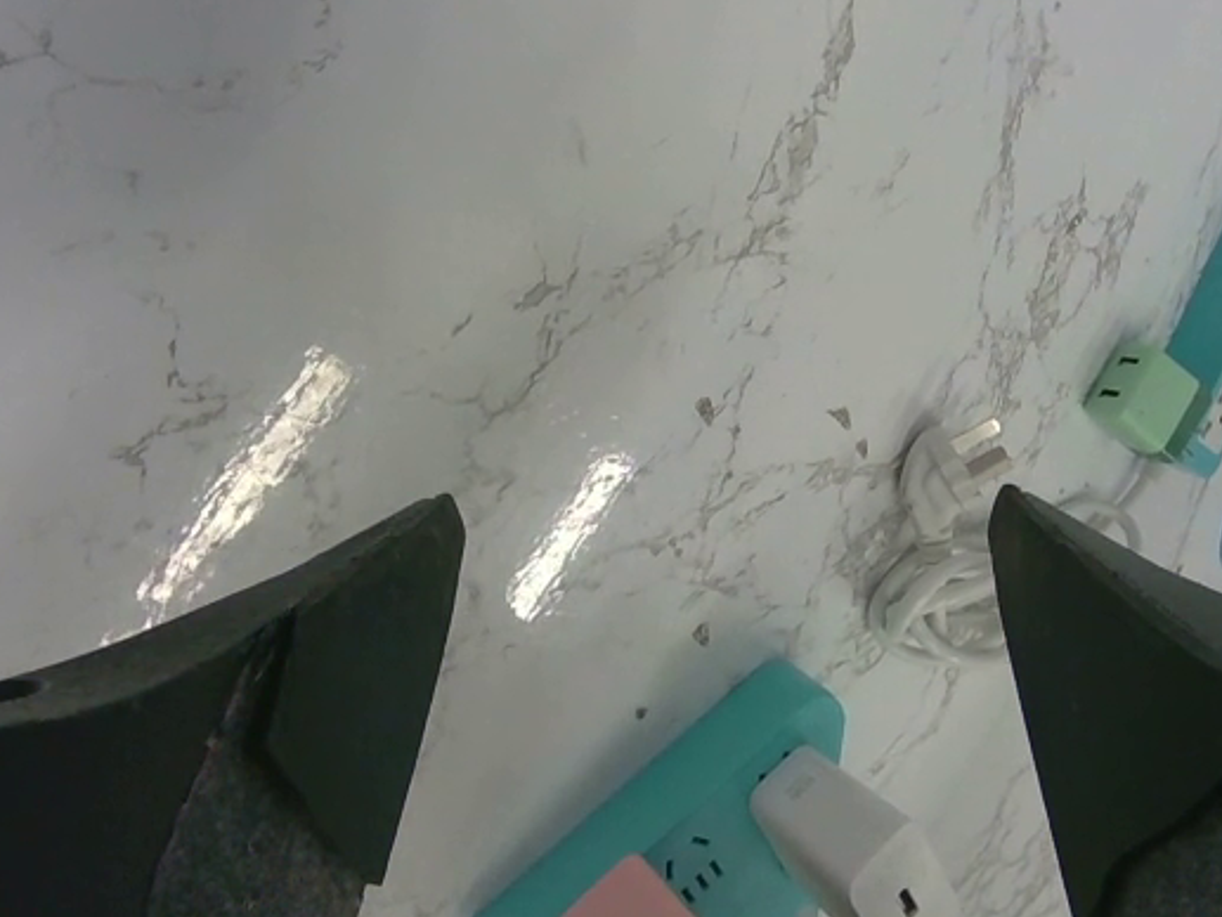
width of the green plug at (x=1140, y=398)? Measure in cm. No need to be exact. 4 cm
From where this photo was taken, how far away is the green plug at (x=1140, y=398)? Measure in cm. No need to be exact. 42 cm
